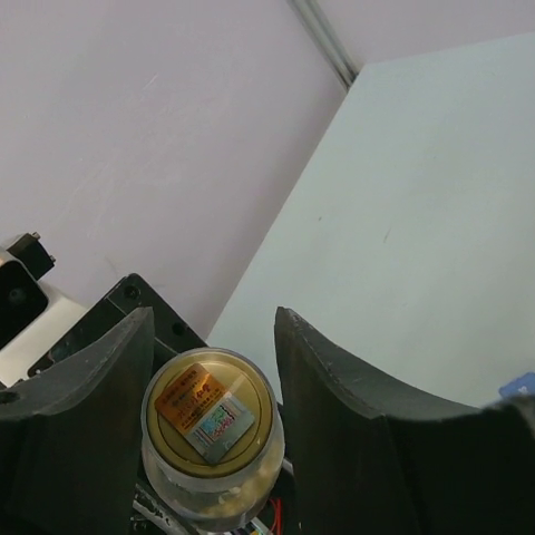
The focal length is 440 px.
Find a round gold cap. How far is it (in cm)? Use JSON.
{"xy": [227, 367], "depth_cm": 13.4}
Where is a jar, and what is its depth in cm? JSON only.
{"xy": [217, 490], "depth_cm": 12.8}
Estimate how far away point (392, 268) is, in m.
0.613
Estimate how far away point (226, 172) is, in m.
0.811
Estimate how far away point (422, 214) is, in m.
0.622
